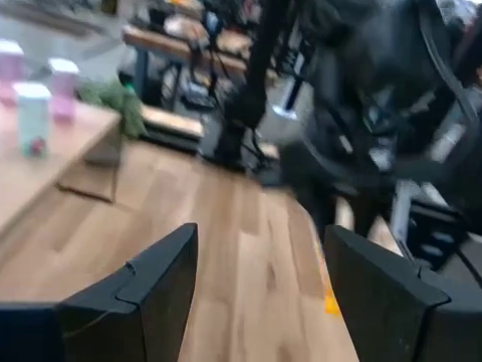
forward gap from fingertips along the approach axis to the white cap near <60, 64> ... 10.8in
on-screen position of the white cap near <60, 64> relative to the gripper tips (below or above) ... Above
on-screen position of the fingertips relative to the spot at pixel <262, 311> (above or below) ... Above
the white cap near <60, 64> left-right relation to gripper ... Left
